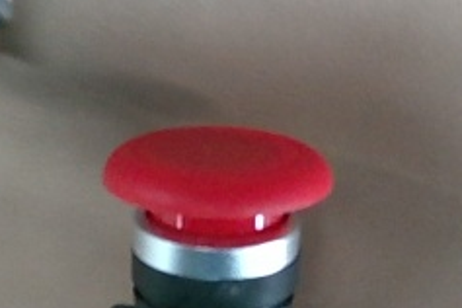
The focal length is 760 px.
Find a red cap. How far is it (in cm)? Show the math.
Pixel: (217, 186)
Endpoints: (106, 186), (330, 186)
Size in the image = 330 - 106 = 224 px
Actual size ~ 3.7 cm
Depth = focal length * actual size / size in the image = 760 * 3.7 / 224 = 12.6 cm
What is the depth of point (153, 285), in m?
0.124
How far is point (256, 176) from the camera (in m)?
0.121
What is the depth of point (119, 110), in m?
0.160
